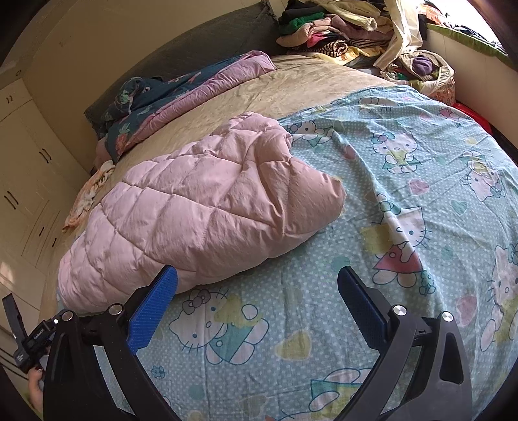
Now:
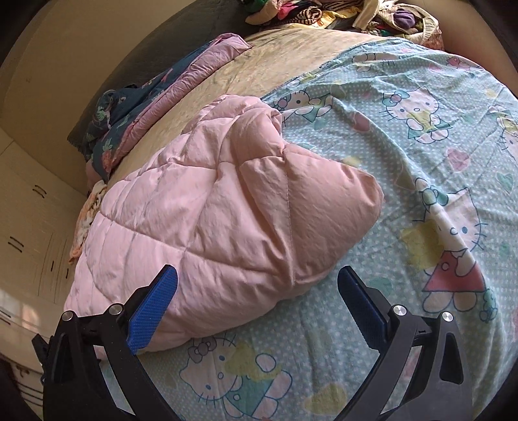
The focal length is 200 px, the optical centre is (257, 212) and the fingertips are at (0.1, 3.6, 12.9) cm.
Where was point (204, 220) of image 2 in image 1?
[234, 190]
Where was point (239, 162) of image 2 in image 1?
[259, 162]
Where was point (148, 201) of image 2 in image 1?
[186, 176]
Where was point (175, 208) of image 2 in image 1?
[211, 182]
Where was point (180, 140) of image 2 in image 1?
[214, 139]
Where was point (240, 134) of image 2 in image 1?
[264, 145]
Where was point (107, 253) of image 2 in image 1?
[141, 207]
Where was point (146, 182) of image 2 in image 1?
[185, 163]
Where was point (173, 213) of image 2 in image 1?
[209, 185]
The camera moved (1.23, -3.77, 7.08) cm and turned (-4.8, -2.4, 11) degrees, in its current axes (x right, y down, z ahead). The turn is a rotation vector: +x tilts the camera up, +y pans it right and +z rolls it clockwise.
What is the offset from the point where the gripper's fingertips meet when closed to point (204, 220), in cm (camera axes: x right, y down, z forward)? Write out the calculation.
Same point in image 1: (234, 190)
Lens distortion: small
With the camera's turn undone = (234, 190) rotated by (4.8, 2.4, -11) degrees = (237, 177)
Disparity in y = 177 − 220 = -43 px
Pixels from centre = 177 − 212 = -35 px
Depth = (focal length × move down − pixels from centre × move ahead) / disparity = (200 × (-3.77) − (-35) × 7.08) / (-43) = (-754 − (-247.8)) / (-43) = -506.2 / (-43) = 11.8 cm
Right of the camera = (x − centre x) × depth / focal length = (204 − 257) × 11.8 / 200 = -3.1 cm
Down from the camera = (y − centre y) × depth / focal length = (220 − 212) × 11.8 / 200 = 0.5 cm
Offset = (right, down, depth) − fingertips = (-3.1, 0.5, 11.8) − (0.1, 3.6, 12.9) = (-3.2, -3.1, -1.1) cm
Would the fingertips close on that exact spot? no
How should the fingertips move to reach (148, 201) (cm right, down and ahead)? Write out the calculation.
Same point in image 1: (186, 176)
Lens distortion: too large to triangulate
Estimated depth ≈ 16.2 cm
Right of the camera ≈ -10.0 cm
Down from the camera ≈ -1.0 cm
Offset = (right, down, depth) − fingertips = (-10.0, -1.0, 16.2) − (0.1, 3.6, 12.9) = (-10.1, -4.6, 3.3) cm
Would the fingertips close on that exact spot? no
